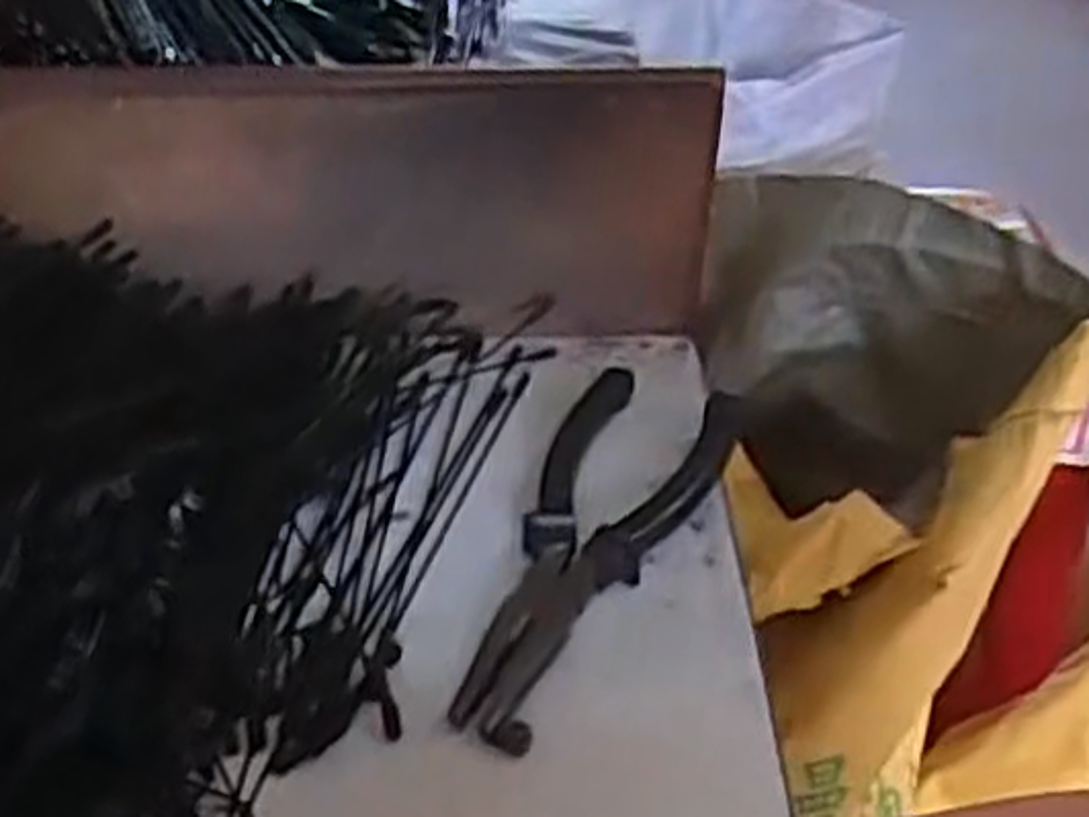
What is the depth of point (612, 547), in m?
0.459
